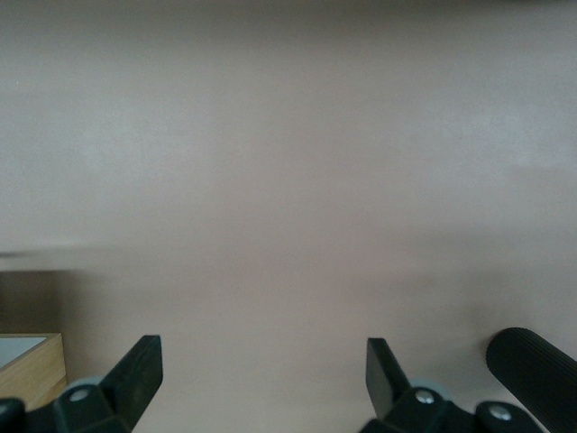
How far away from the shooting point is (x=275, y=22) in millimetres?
504

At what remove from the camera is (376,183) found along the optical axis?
53.2 cm

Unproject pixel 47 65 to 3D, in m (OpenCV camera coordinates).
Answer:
(-0.365, -0.229, 0.518)

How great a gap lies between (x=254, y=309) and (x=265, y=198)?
180mm

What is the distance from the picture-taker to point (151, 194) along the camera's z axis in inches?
21.30

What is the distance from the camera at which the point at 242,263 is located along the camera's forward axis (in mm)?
553

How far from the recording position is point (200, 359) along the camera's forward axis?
0.576 meters

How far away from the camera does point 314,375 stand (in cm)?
57.5

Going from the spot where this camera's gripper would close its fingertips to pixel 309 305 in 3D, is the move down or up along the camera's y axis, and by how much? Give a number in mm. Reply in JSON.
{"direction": "down", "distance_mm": 80}

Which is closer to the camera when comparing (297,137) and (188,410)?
(297,137)

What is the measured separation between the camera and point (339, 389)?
578 millimetres

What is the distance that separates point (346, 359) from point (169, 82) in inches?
20.31

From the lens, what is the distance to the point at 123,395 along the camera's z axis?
11.6 cm

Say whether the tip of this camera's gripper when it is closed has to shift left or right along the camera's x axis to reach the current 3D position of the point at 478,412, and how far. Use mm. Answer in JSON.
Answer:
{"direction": "right", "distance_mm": 64}

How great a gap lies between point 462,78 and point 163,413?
720 millimetres

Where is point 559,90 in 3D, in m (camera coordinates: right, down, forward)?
(0.395, -0.187, 0.509)

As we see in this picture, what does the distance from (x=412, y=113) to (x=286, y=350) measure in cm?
42.1

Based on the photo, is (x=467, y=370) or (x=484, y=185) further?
(x=467, y=370)

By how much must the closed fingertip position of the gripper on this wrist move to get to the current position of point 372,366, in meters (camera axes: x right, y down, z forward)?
(0.043, -0.001, -0.026)

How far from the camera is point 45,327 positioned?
57.4cm

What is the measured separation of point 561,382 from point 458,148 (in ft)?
1.079

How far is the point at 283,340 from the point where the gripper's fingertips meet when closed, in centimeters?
42.8

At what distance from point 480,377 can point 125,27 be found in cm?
78.0

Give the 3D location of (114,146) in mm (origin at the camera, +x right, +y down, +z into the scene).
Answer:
(-270, -109, 532)
